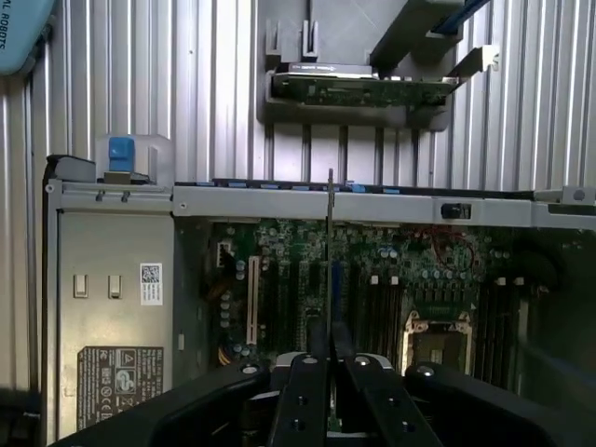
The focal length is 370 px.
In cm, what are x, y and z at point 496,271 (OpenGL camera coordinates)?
(21.4, -4.7, -39.1)

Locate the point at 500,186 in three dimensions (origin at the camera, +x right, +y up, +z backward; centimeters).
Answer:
(22.9, 4.6, -41.1)

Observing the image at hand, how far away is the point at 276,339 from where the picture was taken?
0.37 m

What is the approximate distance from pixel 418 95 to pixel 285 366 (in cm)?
30.1

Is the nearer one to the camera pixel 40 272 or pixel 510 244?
pixel 40 272

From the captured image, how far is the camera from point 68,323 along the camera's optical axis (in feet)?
0.71

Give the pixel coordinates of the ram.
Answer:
[331, 234]

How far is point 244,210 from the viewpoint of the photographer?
217 millimetres

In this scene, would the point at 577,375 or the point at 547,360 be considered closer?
the point at 577,375

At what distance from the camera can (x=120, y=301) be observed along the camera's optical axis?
0.716 ft

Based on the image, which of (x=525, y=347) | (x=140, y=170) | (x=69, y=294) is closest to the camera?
(x=69, y=294)

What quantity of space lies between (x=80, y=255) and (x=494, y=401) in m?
0.22

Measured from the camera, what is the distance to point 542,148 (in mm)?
412

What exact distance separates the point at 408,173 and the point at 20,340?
1.450 ft

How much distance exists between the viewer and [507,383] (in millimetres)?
398

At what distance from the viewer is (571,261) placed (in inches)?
13.13

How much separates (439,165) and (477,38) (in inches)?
5.77

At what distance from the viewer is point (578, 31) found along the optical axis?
0.41 m
